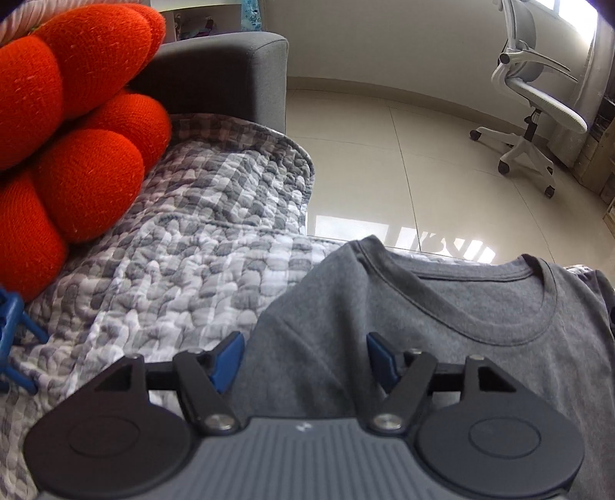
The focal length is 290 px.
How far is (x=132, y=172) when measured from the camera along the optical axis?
21.9 centimetres

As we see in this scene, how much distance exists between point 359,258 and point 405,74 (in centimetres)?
175.0

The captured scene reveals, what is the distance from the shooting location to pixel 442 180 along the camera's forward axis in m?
0.981

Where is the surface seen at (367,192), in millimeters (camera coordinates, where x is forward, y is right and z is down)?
(908, 211, -260)

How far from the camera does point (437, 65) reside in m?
1.259

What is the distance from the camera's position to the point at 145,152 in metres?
0.247

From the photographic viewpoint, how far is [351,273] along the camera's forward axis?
197 millimetres

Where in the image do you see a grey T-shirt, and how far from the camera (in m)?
(442,327), 0.172 m

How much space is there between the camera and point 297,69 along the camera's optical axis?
1.450 meters

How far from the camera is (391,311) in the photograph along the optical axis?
18.0cm

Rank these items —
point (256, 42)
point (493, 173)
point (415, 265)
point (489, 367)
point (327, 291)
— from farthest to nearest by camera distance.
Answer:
point (493, 173) > point (256, 42) > point (415, 265) > point (327, 291) > point (489, 367)

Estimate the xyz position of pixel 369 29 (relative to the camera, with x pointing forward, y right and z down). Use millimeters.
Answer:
(1177, 382, -1377)

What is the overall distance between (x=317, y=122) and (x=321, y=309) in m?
1.290

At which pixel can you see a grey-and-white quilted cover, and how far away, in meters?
(172, 261), 0.214 meters

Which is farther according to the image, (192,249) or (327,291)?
(192,249)

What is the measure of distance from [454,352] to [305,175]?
1.007 ft

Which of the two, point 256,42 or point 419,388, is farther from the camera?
point 256,42

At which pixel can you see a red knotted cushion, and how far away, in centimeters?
(77,126), 19.3 centimeters

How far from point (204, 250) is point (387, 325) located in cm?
15.2

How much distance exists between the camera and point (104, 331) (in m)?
0.164
